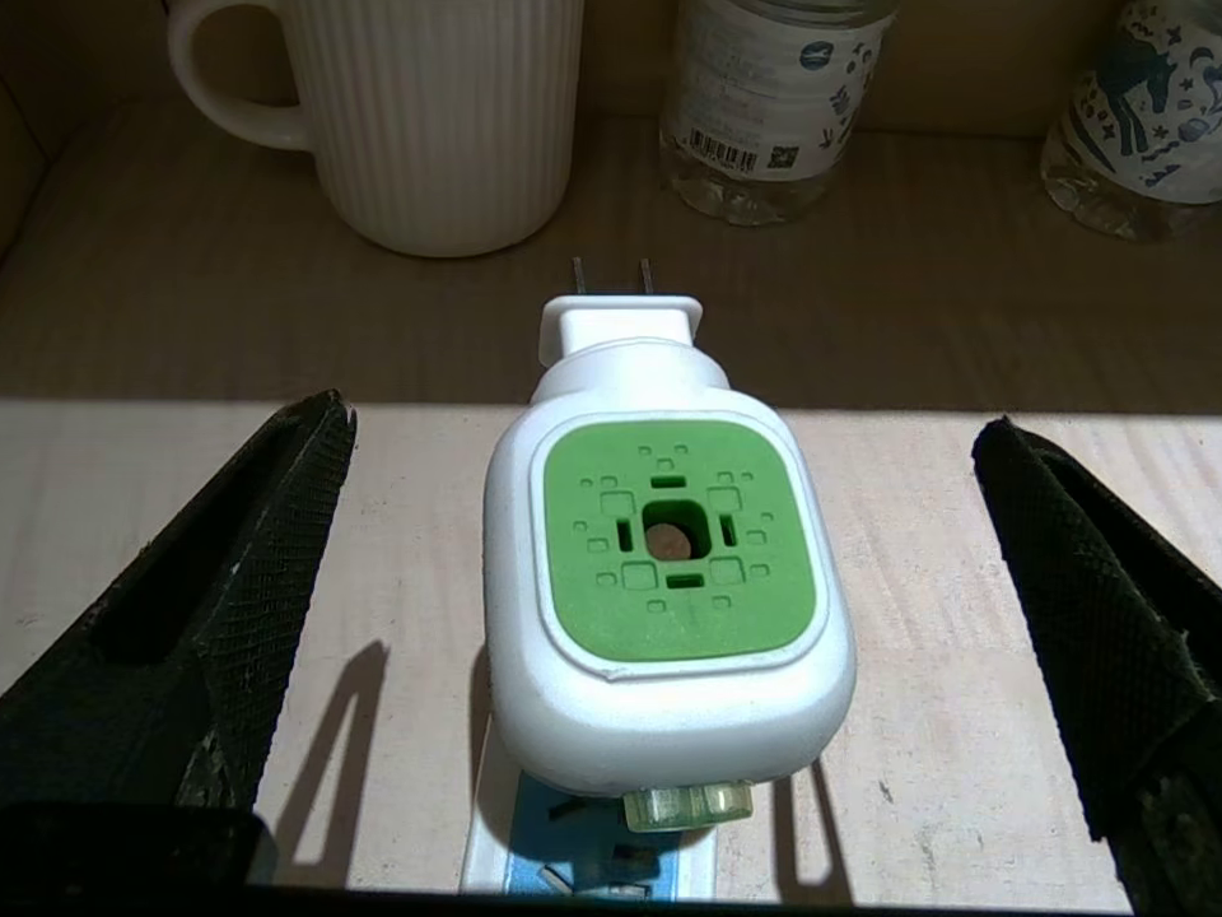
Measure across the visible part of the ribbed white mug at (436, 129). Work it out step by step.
True size ≈ 11.9 cm
Edge pixels: (222, 129), (573, 129)
Size in the image = 573 - 222 = 351 px
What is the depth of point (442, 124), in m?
0.253
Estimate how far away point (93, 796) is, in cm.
6.0
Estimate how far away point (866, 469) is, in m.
0.262
